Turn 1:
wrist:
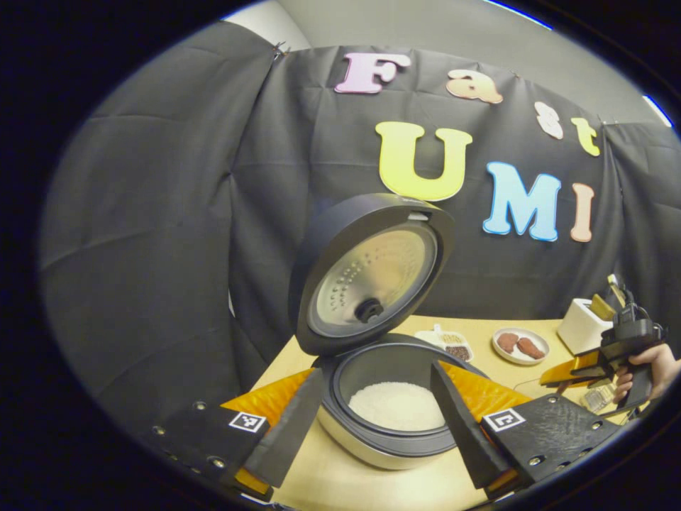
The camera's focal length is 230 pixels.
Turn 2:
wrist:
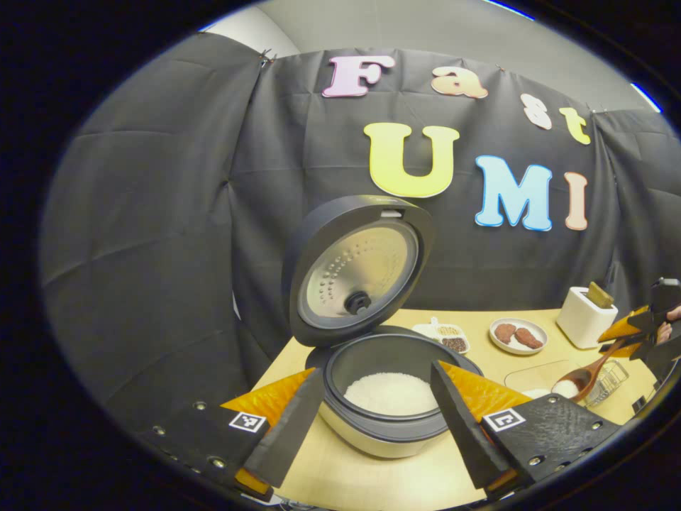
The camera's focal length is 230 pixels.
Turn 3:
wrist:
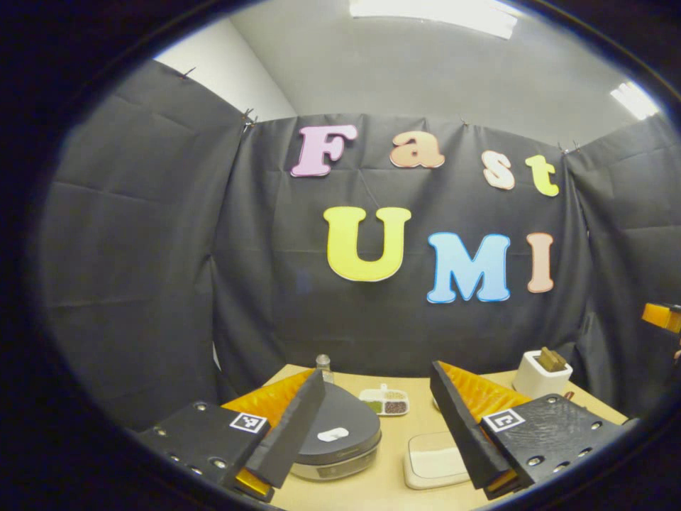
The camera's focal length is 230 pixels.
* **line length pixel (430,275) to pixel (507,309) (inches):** 16.6
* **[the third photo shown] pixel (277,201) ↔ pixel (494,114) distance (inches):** 99.5
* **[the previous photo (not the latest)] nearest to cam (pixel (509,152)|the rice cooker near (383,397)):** rice cooker near (383,397)
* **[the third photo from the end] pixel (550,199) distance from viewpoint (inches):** 23.8
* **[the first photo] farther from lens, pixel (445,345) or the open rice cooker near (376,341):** pixel (445,345)
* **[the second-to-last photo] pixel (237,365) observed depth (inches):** 30.6
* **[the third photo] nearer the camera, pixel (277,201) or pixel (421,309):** pixel (421,309)
